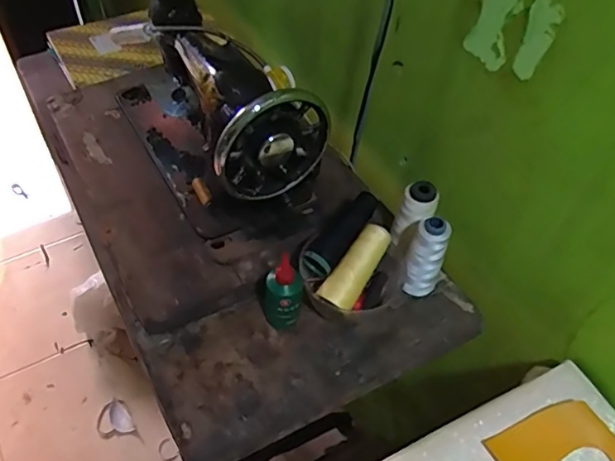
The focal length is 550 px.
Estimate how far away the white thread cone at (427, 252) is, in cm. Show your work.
Endpoints: (436, 216), (414, 297)
True span ≈ 9.9 cm
Span in pixels = √((436 - 414)² + (297 - 216)²) = 84 px
Distance from the camera = focal length × true span / span in pixels = 550 × 9.9 / 84 = 64.8 cm
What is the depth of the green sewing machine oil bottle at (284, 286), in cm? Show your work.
Endpoints: (286, 252), (275, 329)
True span ≈ 9.1 cm
Span in pixels = √((286 - 275)² + (329 - 252)²) = 78 px
Distance from the camera = focal length × true span / span in pixels = 550 × 9.1 / 78 = 64.2 cm
